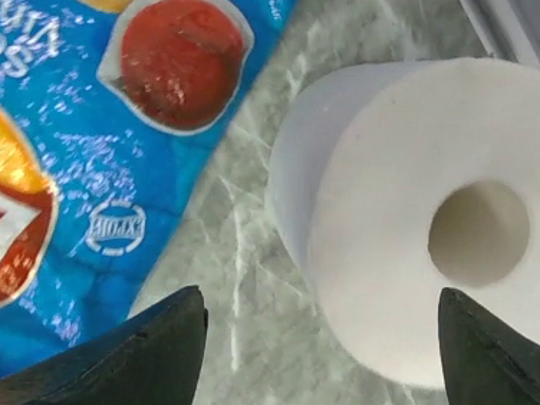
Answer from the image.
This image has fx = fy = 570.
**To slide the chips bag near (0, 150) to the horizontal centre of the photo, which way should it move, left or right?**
right

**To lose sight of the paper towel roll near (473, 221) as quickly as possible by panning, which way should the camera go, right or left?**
left

